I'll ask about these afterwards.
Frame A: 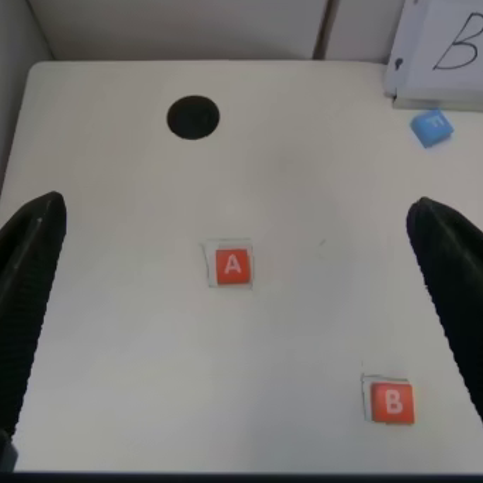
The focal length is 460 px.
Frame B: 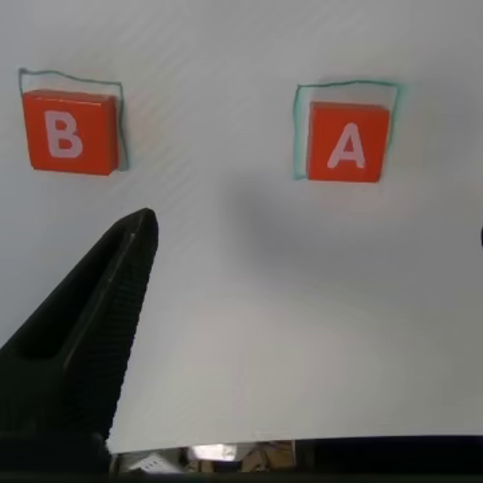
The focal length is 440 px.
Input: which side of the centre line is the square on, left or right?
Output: right
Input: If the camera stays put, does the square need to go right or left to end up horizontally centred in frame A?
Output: left
